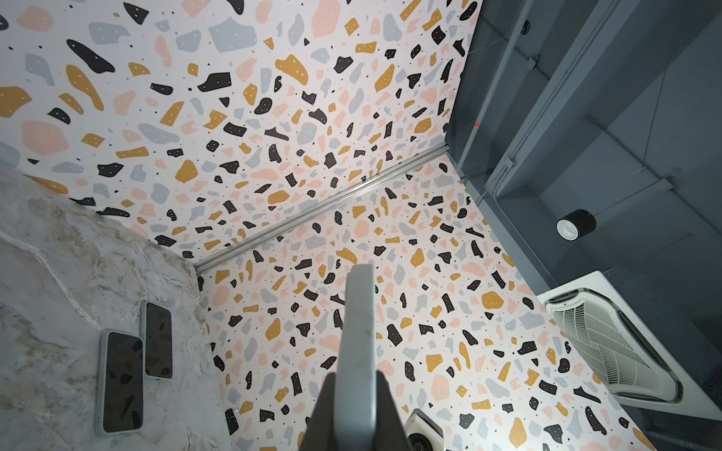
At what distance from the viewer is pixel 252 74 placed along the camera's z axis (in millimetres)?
499

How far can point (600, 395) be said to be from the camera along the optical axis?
706 mm

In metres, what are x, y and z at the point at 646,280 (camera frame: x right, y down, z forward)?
(2.055, 0.376, 1.962)

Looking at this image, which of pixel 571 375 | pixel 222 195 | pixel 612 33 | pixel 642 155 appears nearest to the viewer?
pixel 222 195

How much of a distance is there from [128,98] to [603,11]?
2464 millimetres

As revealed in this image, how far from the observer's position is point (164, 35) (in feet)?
1.297

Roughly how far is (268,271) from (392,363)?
1.545 feet

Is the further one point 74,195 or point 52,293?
point 74,195

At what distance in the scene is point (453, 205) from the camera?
3.075ft

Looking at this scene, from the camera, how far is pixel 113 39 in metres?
0.370

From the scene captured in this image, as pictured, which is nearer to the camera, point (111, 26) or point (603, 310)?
point (111, 26)

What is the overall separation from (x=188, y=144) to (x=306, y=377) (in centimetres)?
62.7

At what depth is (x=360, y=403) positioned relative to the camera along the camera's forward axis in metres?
0.067

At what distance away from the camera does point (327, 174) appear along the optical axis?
824 mm

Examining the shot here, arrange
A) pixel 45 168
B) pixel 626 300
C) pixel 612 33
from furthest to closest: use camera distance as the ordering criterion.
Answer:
1. pixel 626 300
2. pixel 612 33
3. pixel 45 168

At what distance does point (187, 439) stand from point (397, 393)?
0.504 meters

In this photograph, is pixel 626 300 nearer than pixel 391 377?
No

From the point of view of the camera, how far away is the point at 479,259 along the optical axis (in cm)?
87.4

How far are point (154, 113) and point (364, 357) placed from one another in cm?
57.9

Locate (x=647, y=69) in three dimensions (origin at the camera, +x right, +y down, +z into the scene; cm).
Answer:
(195.4, -99.1, 194.6)

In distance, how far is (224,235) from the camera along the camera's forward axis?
807 millimetres

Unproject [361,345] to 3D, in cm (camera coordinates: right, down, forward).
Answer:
(0.0, 3.5, 7.9)

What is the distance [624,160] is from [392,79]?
8.534 ft
